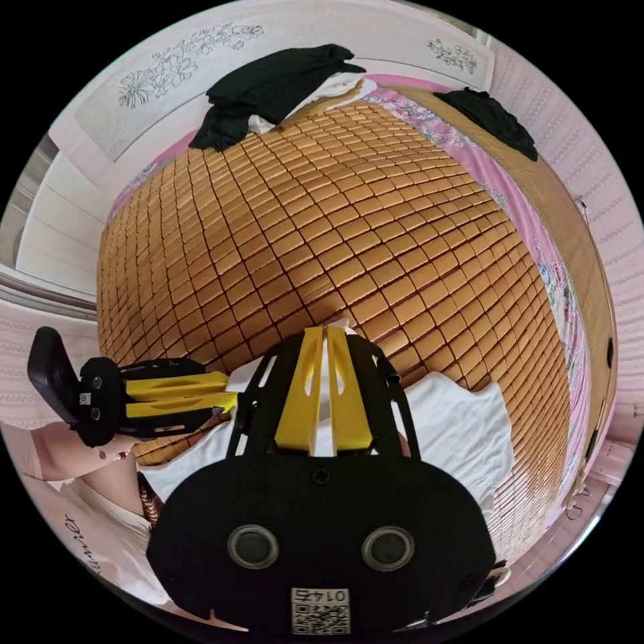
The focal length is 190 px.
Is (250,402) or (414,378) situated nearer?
(250,402)

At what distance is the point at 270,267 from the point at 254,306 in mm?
48

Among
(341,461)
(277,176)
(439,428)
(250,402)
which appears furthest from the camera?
(277,176)

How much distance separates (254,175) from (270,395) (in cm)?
30.8

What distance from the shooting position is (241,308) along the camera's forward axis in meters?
0.20

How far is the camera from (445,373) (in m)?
0.18

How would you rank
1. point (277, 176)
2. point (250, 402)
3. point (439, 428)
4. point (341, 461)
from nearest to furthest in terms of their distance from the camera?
point (341, 461) → point (250, 402) → point (439, 428) → point (277, 176)

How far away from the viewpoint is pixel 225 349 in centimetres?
19.2

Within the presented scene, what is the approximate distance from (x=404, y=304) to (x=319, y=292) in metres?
0.09

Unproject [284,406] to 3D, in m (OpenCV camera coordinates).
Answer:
(-0.015, 0.030, 0.069)

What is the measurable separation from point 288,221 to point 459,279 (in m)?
0.22

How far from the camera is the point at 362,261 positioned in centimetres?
19.4

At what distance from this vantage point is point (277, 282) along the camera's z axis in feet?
0.65

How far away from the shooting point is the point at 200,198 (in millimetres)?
221

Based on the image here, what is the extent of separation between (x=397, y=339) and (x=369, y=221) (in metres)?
0.14

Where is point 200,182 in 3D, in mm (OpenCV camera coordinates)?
(-213, -254, 227)

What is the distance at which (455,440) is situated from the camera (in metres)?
0.17

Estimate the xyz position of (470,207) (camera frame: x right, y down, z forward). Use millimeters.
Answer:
(225, -183, 197)

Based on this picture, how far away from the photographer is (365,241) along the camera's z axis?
0.646ft

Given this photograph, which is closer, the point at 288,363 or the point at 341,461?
the point at 341,461

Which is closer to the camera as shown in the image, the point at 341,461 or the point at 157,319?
the point at 341,461

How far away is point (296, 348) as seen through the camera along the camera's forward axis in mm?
97

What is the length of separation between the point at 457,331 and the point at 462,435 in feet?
0.42
